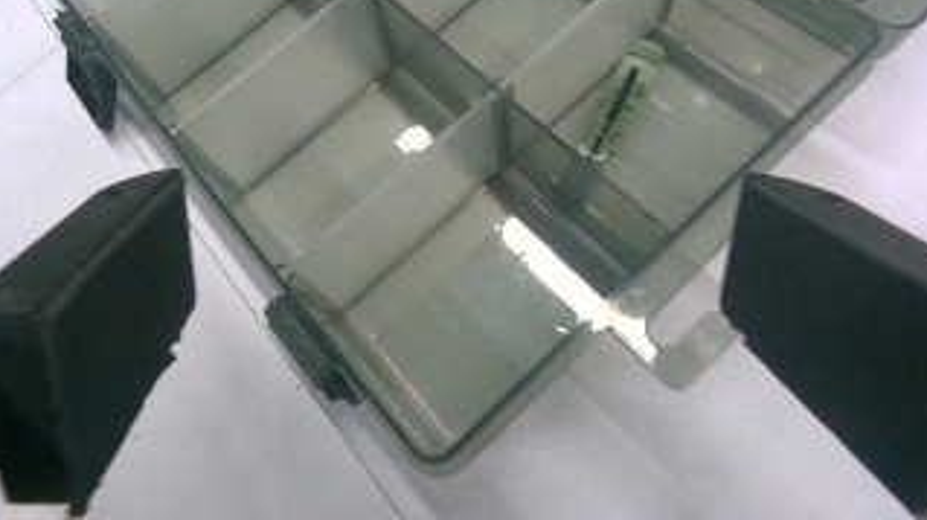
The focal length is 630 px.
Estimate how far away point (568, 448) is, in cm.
14.8
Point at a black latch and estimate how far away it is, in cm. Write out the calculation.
Position in the image: (91, 76)
Endpoints: (60, 12), (112, 129)
Size in pixels = √((112 - 60)² + (129 - 12)²) = 128 px
Real size ≈ 3.8 cm
Distance = focal length · real size / size in pixels = 630 · 3.8 / 128 = 18.7 cm
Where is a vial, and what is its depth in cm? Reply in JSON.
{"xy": [634, 74], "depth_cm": 17.4}
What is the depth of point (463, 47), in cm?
19.7
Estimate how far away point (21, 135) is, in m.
0.217
